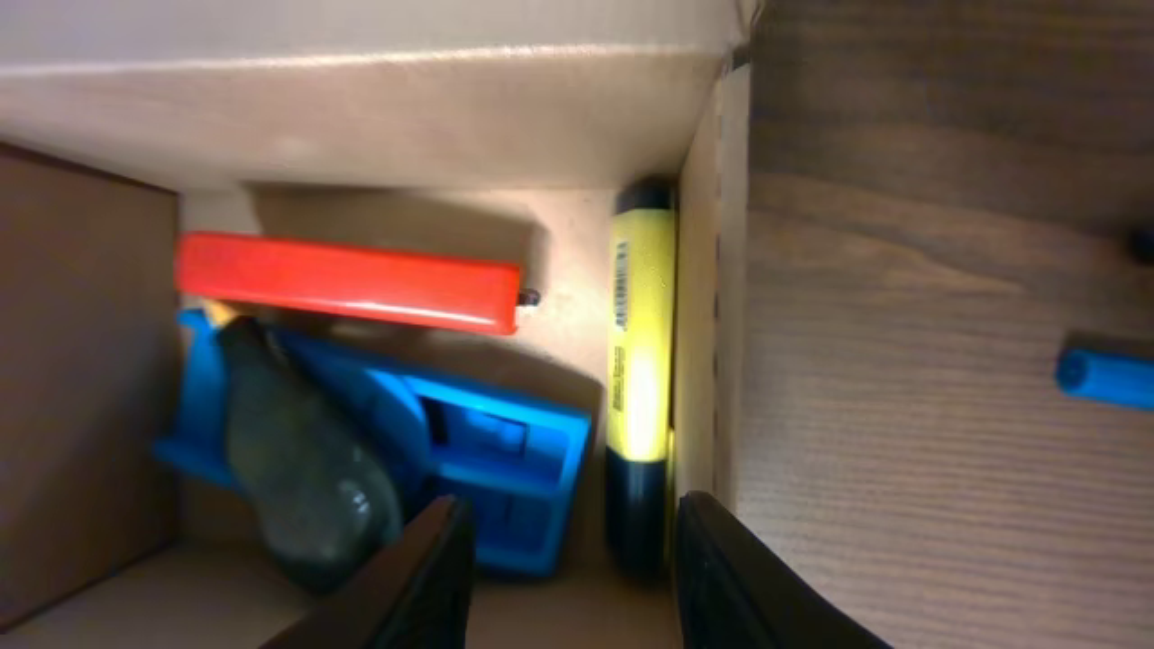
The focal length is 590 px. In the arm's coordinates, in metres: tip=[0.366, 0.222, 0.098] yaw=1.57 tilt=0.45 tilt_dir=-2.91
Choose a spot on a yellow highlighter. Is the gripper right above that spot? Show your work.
Yellow highlighter: at (639, 444)
Where the gripper would land: (605, 434)
Gap right in the picture ≈ 0.011 m
Gap up in the picture ≈ -0.001 m
Picture right, in the arm's axes = (cos(yaw), sin(yaw)) = (cos(1.57), sin(1.57)) = (0.001, 1.000)
Picture up, in the arm's axes = (-sin(yaw), cos(yaw)) = (-1.000, 0.001)
Move = gap right × picture right + gap up × picture up = 0.011 × (0.001, 1.000) + (-0.001) × (-1.000, 0.001) = (0.001, 0.011) m
Goal = tip + move = (0.366, 0.222) + (0.001, 0.011) = (0.367, 0.233) m
Distance to move = √(0.001² + 0.011²) = 0.011 m
Lined up (within 0.02 m)? 0.011 < 0.02, so yes
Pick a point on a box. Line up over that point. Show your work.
Box: at (442, 127)
Where the gripper would land: (605, 434)
Gap right in the picture ≈ -0.037 m
Gap up in the picture ≈ 0.083 m
Picture right, in the arm's axes = (cos(yaw), sin(yaw)) = (cos(1.57), sin(1.57)) = (0.001, 1.000)
Picture up, in the arm's axes = (-sin(yaw), cos(yaw)) = (-1.000, 0.001)
Move = gap right × picture right + gap up × picture up = -0.037 × (0.001, 1.000) + 0.083 × (-1.000, 0.001) = (-0.083, -0.037) m
Goal = tip + move = (0.366, 0.222) + (-0.083, -0.037) = (0.283, 0.185) m
Distance to move = √((-0.083)² + (-0.037)²) = 0.091 m
Lined up before moving (within 0.02 m)? 0.091 ≥ 0.02, so no
